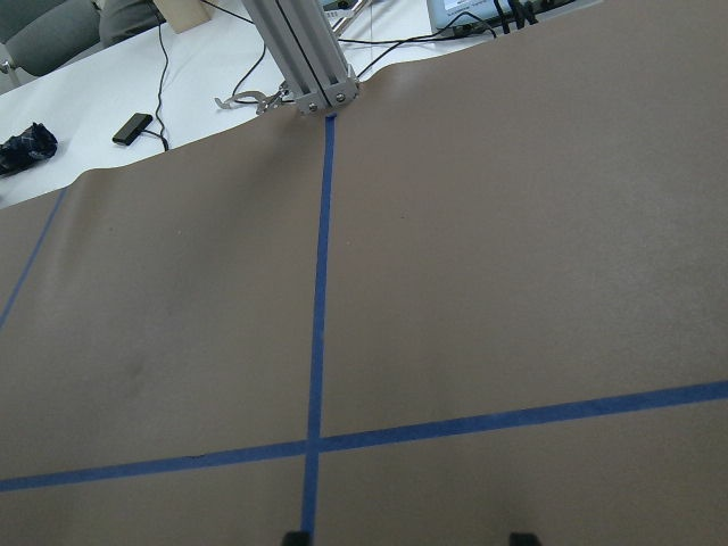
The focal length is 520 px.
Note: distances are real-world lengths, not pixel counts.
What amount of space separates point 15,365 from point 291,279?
316mm

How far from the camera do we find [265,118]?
2.015 feet

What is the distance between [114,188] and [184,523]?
1.465 ft

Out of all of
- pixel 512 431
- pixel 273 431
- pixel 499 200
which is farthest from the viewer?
pixel 499 200

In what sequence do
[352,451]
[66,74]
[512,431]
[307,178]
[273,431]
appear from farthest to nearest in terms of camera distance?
1. [66,74]
2. [307,178]
3. [273,431]
4. [352,451]
5. [512,431]

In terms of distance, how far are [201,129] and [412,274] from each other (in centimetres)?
60.6

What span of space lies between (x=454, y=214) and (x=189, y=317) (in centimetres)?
25.4

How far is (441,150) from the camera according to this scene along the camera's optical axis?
1.560 ft

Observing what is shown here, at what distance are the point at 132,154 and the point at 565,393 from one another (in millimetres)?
840

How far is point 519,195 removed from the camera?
0.41 metres

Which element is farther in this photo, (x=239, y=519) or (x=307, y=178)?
(x=307, y=178)

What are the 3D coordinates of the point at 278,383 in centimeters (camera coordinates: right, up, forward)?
(-6.6, -8.6, 40.0)

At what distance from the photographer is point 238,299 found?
0.47 metres

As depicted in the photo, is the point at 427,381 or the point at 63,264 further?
the point at 63,264

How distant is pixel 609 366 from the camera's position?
317mm

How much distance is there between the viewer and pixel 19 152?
3.344ft

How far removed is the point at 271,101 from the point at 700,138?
1.980ft

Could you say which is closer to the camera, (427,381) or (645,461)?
(645,461)

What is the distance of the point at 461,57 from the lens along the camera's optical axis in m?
0.54

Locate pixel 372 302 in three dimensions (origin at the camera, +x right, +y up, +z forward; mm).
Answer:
(6, -24, 410)

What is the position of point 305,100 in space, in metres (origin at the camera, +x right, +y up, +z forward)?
(-0.064, 0.185, 0.569)

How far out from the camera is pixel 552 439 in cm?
30.6

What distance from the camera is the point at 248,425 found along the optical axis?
1.276 ft
